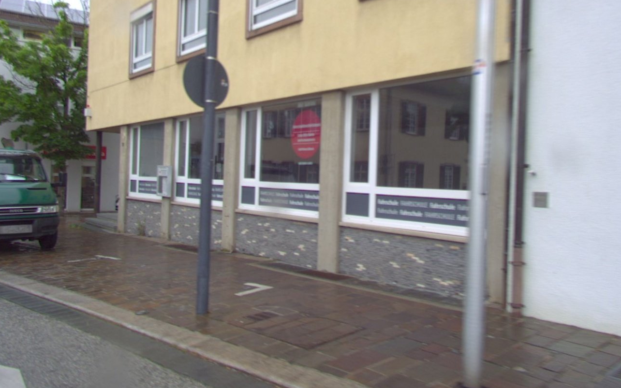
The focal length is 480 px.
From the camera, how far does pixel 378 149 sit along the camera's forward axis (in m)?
7.29

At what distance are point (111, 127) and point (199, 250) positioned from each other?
6.95m

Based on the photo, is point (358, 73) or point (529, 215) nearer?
point (529, 215)

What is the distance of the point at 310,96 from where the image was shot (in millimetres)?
8427

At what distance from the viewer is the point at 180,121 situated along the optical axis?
483 inches

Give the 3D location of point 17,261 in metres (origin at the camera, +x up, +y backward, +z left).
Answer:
(-1.25, -9.48, 5.62)

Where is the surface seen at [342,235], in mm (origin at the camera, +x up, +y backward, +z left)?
(-643, -7742, -529)

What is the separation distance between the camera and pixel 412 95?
9048 millimetres

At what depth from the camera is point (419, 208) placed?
6.70 m

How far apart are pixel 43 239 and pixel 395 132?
9870mm

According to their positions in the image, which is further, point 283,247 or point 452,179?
point 452,179

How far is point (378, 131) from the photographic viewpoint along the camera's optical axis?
23.9ft

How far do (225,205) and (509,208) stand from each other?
21.0 ft

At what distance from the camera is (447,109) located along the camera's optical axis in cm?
1037

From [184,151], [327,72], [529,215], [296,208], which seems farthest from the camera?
[184,151]

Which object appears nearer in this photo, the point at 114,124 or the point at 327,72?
the point at 327,72

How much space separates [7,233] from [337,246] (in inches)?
265

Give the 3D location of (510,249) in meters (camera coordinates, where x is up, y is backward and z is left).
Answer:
(-0.62, -5.58, -2.34)

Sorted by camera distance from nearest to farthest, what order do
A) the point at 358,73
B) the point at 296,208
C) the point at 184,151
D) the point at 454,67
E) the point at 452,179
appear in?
1. the point at 454,67
2. the point at 358,73
3. the point at 296,208
4. the point at 184,151
5. the point at 452,179

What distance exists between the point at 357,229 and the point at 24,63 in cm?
2027

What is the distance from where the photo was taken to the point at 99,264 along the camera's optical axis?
25.9 m

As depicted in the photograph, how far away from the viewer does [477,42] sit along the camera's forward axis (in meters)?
3.23

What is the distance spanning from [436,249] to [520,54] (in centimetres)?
258
